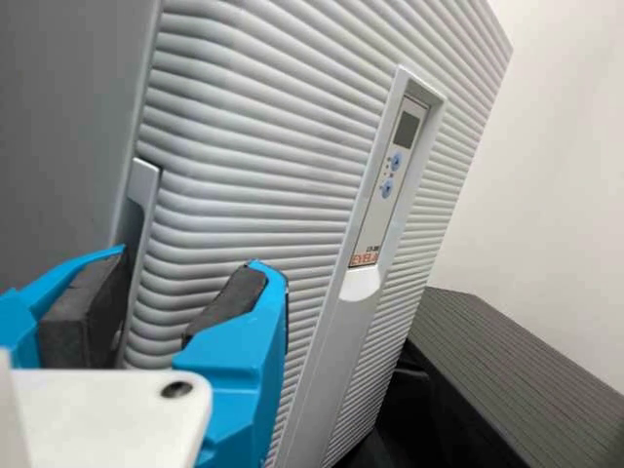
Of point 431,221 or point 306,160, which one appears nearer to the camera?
point 306,160

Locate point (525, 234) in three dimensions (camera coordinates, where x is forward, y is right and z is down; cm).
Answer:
(79.9, 39.2, 0.6)

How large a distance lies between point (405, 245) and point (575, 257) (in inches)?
23.08

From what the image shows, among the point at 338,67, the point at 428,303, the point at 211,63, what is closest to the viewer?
the point at 211,63

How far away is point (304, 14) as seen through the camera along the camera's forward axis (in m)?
0.173

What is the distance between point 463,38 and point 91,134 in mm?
221

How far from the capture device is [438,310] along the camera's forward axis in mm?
541

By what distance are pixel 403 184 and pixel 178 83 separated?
17.3 cm

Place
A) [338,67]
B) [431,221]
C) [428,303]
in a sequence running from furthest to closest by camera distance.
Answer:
[428,303], [431,221], [338,67]

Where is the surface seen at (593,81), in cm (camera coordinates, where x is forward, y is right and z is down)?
(74.5, 48.3, -25.4)

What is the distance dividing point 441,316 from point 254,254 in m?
0.382

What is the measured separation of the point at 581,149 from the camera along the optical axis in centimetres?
77.2

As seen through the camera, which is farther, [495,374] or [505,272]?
[505,272]

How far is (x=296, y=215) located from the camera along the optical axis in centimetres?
21.5

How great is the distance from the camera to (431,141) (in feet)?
0.959

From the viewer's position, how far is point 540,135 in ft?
2.436

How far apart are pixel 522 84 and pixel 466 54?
0.495 meters

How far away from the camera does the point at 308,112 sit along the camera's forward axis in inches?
7.64

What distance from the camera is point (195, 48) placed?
0.155 m

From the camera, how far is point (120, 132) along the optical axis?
0.181 metres

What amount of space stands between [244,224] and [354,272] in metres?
0.115

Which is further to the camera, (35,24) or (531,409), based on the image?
(531,409)

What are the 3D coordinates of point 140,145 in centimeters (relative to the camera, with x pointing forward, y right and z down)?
(17.3, -6.6, -3.4)
